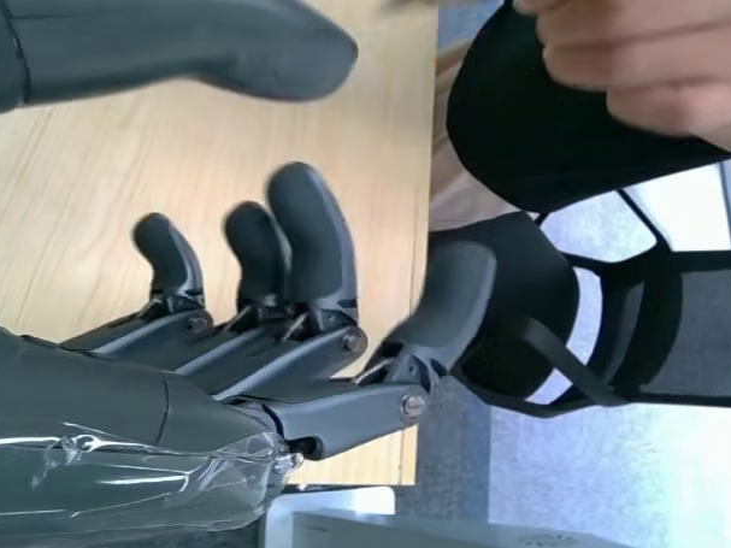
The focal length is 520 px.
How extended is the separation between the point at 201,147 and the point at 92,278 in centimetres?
14.3

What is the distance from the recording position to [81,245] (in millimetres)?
345

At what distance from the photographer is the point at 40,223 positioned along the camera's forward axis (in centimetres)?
33.3

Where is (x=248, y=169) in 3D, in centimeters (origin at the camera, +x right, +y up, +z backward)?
(-10.1, 9.0, -44.6)

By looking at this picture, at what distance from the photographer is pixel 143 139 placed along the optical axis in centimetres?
39.3

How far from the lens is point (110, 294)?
34.7 cm

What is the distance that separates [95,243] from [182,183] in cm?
8.5

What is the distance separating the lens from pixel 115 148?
0.376 m

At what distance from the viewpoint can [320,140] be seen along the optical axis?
49.9 cm

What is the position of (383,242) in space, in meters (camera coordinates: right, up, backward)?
(0.017, 0.030, -0.509)

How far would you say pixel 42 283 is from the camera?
32.6cm

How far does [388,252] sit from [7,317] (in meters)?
0.316

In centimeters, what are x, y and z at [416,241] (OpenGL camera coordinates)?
(5.1, 3.3, -53.4)

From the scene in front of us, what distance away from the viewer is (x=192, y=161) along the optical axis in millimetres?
416

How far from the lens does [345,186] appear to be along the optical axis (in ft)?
1.644

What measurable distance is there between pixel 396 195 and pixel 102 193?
28.0 centimetres
